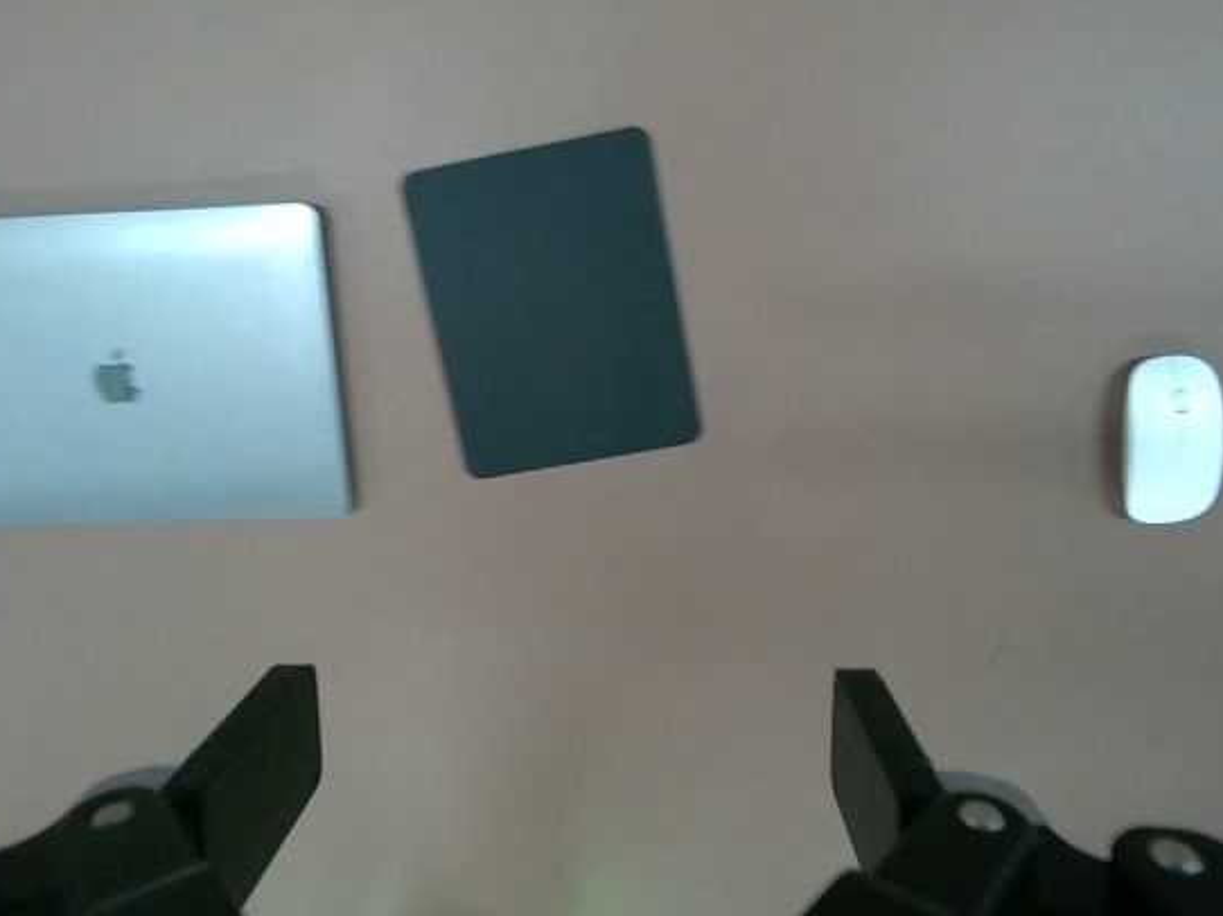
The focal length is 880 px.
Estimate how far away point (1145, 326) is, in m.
0.56
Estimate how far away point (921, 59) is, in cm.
53.6
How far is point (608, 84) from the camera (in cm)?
54.5
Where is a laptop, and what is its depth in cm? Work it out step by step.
Pixel: (109, 364)
Edge pixels: (114, 212), (130, 519)
Apparent span = √((130 - 114)² + (519 - 212)²) = 307 px
Real span ≈ 21.1 cm
Depth = focal length × real span / apparent span = 880 × 21.1 / 307 = 60.5 cm
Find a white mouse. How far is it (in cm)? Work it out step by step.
Pixel: (1176, 425)
Edge pixels: (1175, 355), (1175, 522)
Apparent span = 522 - 355 = 167 px
Real span ≈ 11.1 cm
Depth = focal length × real span / apparent span = 880 × 11.1 / 167 = 58.5 cm
